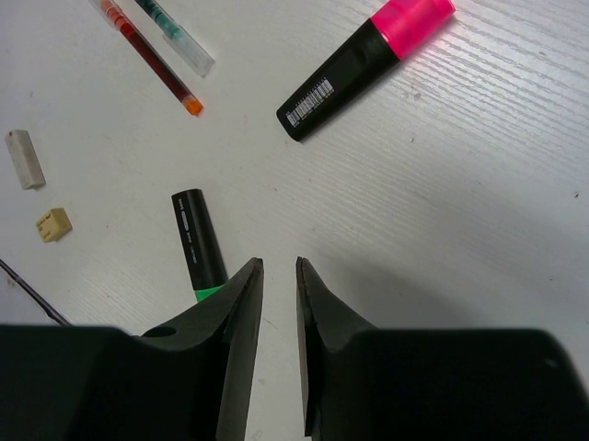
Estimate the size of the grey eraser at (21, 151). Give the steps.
Physical span ≈ 5.8 cm
Edges: (14, 129), (34, 187)
Span in the image = √((34 - 14)² + (187 - 129)²) = 61 px
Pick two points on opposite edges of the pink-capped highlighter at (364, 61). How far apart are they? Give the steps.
Physical span ≈ 2.5 cm
Edges: (346, 41), (377, 76)
Span in the image = √((377 - 346)² + (76 - 41)²) = 47 px
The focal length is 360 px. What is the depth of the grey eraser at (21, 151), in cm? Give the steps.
Depth = focal length × physical span / span in the image = 360 × 5.8 / 61 = 34.2 cm
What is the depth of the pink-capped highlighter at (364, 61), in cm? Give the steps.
Depth = focal length × physical span / span in the image = 360 × 2.5 / 47 = 19.1 cm
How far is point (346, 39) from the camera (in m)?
0.201
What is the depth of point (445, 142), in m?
0.190
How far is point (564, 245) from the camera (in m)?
0.176
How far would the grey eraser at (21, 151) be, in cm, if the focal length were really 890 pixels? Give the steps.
Depth = focal length × physical span / span in the image = 890 × 5.8 / 61 = 84.6 cm
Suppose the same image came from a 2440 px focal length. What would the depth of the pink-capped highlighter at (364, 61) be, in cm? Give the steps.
Depth = focal length × physical span / span in the image = 2440 × 2.5 / 47 = 129.8 cm
